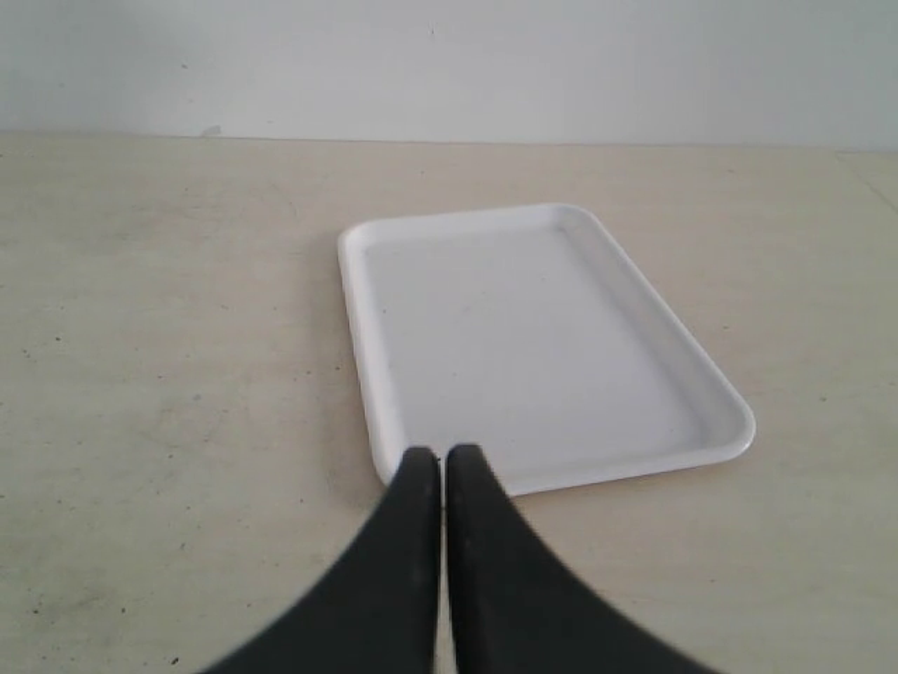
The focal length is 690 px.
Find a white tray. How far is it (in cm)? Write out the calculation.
Position in the image: (512, 336)
Opposite edges: (357, 371), (679, 322)
Apparent size = √((679 - 357)² + (371 - 322)²) = 326 px
Physical size ≈ 19.6 cm
Distance from the camera = focal length × physical size / apparent size = 690 × 19.6 / 326 = 41.5 cm
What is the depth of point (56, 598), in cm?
28.5
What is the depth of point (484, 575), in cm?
7.7
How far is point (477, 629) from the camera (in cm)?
6.7
